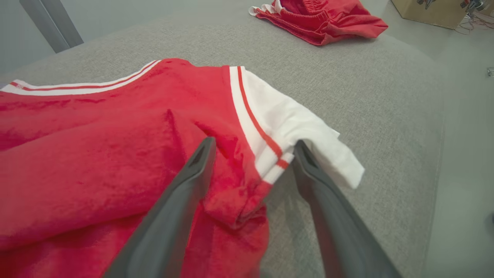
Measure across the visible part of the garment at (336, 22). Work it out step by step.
Physical size ≈ 18.6 cm
Edge pixels: (271, 22), (384, 22)
Size in pixels = 384 - 271 = 113 px
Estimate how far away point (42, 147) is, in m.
0.095
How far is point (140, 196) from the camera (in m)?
0.099
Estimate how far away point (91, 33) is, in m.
0.500
